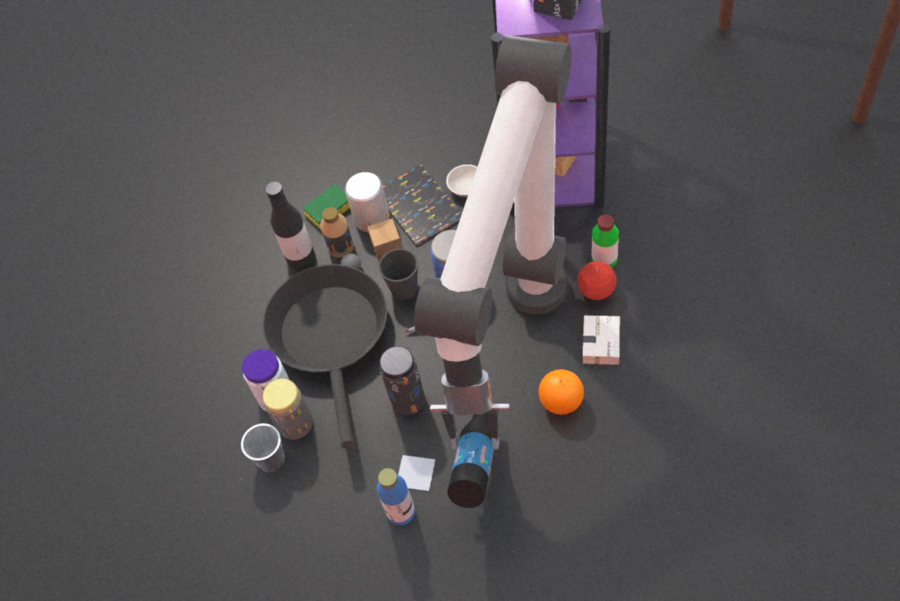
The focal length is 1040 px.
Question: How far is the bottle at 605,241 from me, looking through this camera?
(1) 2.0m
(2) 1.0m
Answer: (1)

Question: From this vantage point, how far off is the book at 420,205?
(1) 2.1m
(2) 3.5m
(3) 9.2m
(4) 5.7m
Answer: (1)

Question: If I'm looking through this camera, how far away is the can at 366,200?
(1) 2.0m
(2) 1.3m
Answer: (1)

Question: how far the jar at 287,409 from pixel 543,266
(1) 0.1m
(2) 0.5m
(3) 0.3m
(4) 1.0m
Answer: (2)

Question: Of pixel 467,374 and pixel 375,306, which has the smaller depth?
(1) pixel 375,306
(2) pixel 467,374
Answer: (2)

